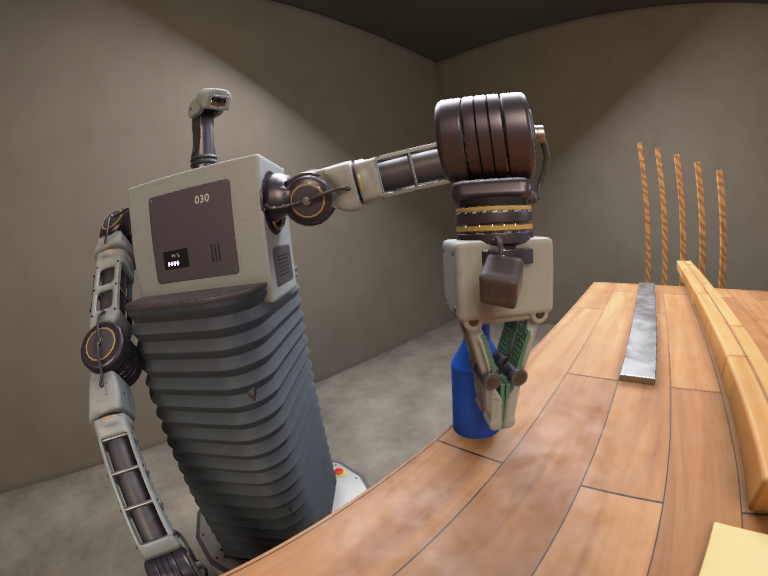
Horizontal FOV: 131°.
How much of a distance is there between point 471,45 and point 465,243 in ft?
12.257

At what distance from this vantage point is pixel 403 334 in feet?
9.990

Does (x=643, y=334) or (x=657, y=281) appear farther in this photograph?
(x=657, y=281)

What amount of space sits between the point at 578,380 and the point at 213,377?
59.9cm

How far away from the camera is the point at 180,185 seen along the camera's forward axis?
585 mm

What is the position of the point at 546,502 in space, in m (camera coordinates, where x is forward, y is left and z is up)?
(0.215, -0.134, -0.176)

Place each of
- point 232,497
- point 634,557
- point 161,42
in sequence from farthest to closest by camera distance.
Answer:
point 161,42 → point 232,497 → point 634,557

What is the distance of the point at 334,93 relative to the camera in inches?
91.96

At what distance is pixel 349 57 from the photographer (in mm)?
2403

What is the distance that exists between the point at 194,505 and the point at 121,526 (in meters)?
0.384

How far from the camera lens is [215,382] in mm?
540

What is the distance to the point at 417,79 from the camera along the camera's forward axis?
3.042 meters

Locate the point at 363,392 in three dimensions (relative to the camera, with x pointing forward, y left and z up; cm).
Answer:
(217.7, 13.7, -70.0)

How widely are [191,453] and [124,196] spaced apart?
1538 mm

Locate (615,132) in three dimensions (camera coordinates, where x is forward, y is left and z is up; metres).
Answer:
(2.215, -2.006, 1.347)

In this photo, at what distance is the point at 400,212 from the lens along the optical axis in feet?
9.642

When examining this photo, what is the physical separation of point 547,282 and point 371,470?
142.3 cm

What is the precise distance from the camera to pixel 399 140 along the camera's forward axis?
2888 millimetres

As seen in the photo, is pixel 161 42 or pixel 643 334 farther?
pixel 161 42

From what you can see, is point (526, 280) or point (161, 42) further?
point (161, 42)

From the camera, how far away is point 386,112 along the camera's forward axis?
275.1cm

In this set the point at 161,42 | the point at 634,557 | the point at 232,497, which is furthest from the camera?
the point at 161,42

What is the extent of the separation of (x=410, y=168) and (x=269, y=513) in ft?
2.574
